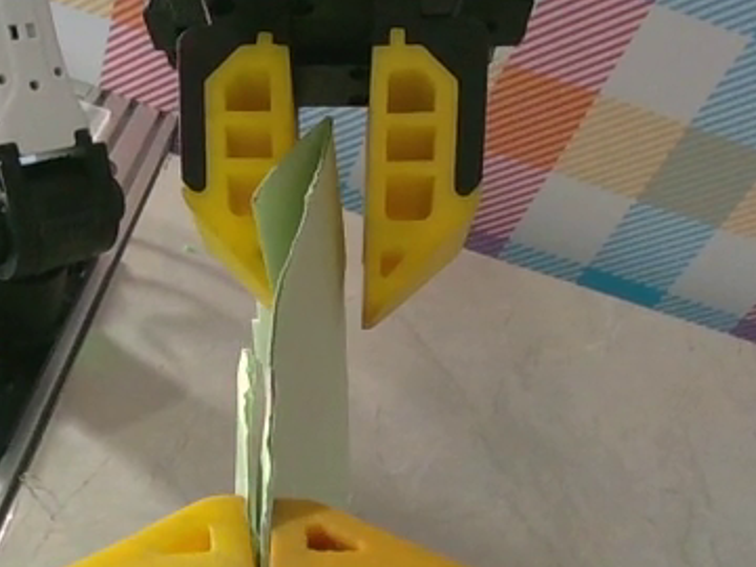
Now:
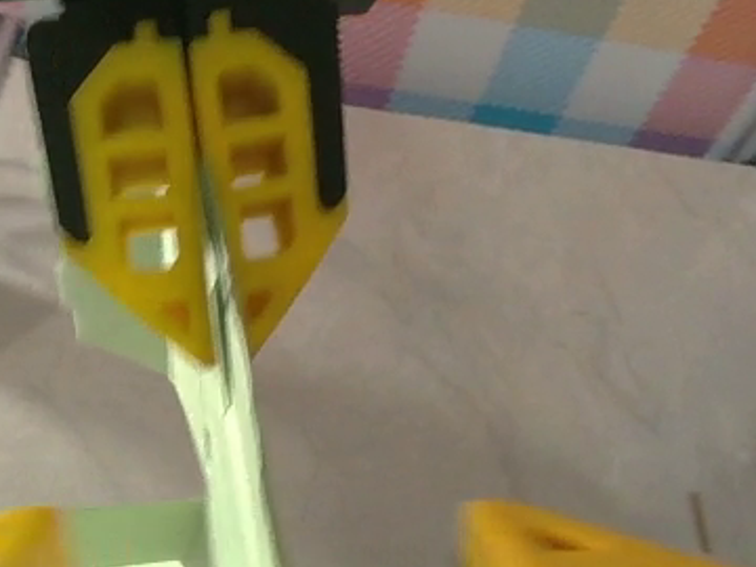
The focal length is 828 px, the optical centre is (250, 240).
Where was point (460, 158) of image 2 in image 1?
[567, 318]
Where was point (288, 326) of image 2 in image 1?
[392, 451]
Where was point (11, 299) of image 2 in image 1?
[147, 377]
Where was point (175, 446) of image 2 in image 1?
hidden
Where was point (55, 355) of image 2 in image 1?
[180, 438]
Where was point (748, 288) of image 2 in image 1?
out of view
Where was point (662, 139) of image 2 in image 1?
out of view
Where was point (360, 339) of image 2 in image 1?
[457, 476]
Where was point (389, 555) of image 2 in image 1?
out of view
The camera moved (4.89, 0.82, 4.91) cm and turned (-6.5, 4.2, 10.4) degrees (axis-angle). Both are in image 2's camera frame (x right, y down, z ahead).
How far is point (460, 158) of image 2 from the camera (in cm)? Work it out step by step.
Same point in image 1: (567, 318)
Lens distortion: small
Corrected for the turn = (567, 318) rotated by (6.5, -4.2, -10.4) degrees = (500, 172)
Disparity in x = 500 - 460 = 40 px
Pixels from centre = 500 - 250 = 250 px
Depth = (focal length · move right - pixels from centre · move ahead) / disparity = (828 · 4.89 - 250 · 4.91) / 40 = (4048.92 - 1227.5) / 40 = 2821.42 / 40 = 70.5 cm
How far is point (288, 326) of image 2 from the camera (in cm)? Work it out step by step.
Same point in image 1: (392, 451)
Lens distortion: small
Corrected for the turn = (392, 451) rotated by (6.5, -4.2, -10.4) degrees = (354, 330)
Disparity in x = 354 - 288 = 66 px
Pixels from centre = 354 - 250 = 104 px
Depth = (focal length · move right - pixels from centre · move ahead) / disparity = (828 · 4.89 - 104 · 4.91) / 66 = (4048.92 - 510.64) / 66 = 3538.28 / 66 = 53.6 cm
